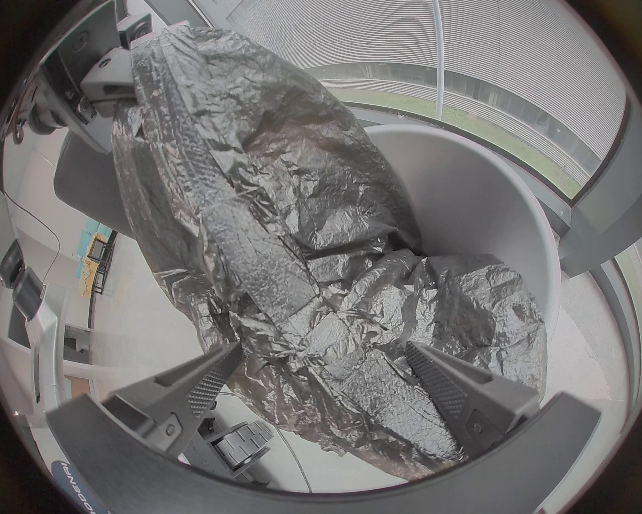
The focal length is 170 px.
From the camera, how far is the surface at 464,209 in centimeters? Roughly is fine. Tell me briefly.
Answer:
13 cm, roughly.
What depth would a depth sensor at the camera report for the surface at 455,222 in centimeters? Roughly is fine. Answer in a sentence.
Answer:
It's about 15 cm away.
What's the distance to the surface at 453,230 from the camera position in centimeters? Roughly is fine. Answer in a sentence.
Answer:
It's roughly 16 cm from the lens.
